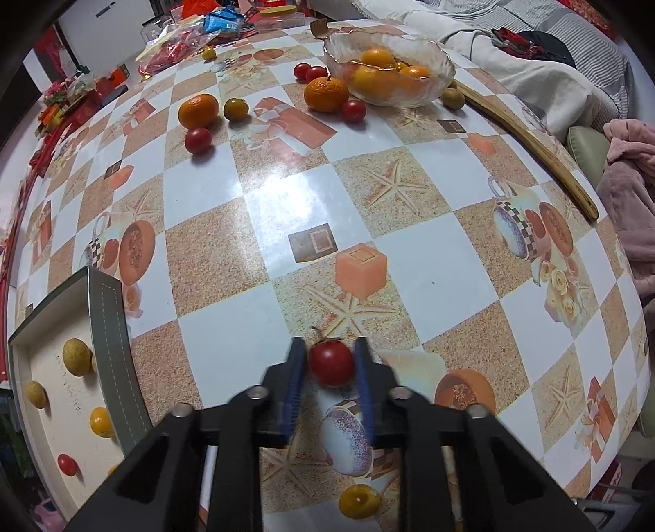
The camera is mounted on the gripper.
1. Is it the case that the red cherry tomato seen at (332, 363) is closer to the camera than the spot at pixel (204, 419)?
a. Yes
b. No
b
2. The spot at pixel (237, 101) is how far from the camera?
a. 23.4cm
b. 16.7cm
b
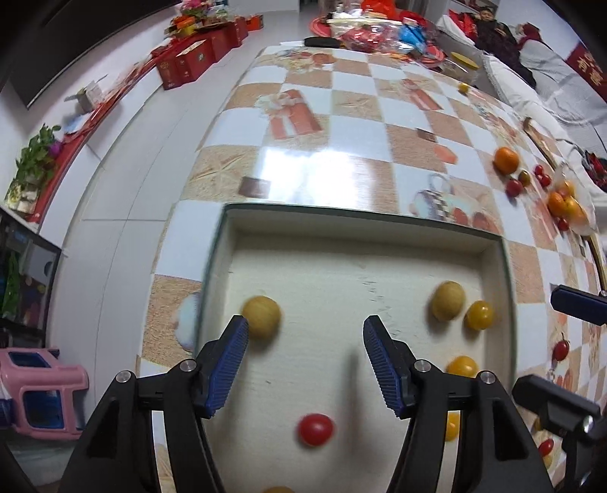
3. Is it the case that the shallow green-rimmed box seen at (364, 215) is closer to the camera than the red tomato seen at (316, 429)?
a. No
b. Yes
a
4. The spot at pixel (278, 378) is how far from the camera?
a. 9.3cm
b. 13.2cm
b
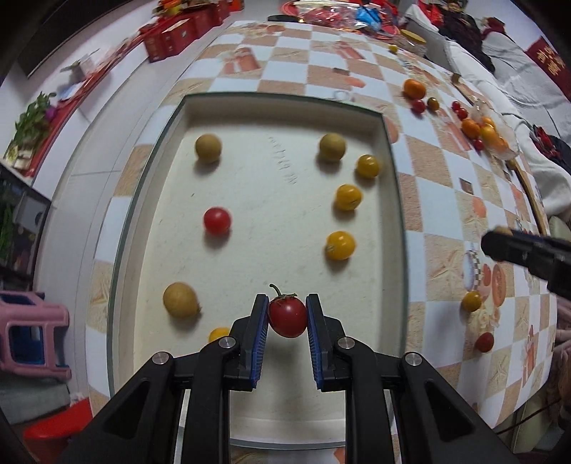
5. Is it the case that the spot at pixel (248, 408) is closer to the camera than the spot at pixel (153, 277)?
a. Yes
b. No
a
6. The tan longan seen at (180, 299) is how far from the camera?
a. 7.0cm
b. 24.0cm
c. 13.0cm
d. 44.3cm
c
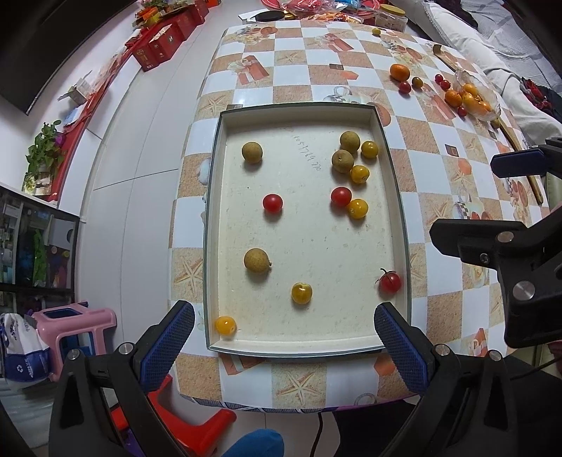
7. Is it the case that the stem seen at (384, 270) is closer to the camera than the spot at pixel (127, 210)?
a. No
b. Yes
b
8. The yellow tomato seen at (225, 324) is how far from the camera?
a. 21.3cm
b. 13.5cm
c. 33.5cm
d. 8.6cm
a
